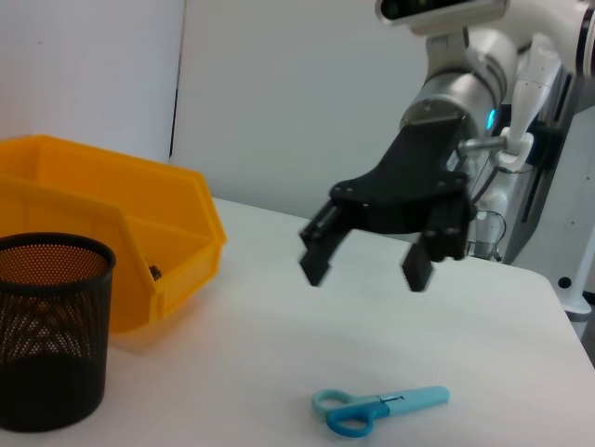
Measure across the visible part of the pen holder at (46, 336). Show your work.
Actual span ≈ 12.8 cm
Edge pixels: (58, 233), (58, 428)
Apparent span = 428 − 233 = 195 px
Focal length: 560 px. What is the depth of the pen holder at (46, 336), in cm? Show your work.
Distance = focal length × actual span ÷ apparent span = 560 × 12.8 ÷ 195 = 36.8 cm
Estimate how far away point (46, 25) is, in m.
0.556
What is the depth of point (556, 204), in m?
1.889
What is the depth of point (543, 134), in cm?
185.2
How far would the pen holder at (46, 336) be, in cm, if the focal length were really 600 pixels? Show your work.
Distance = focal length × actual span ÷ apparent span = 600 × 12.8 ÷ 195 = 39.4 cm
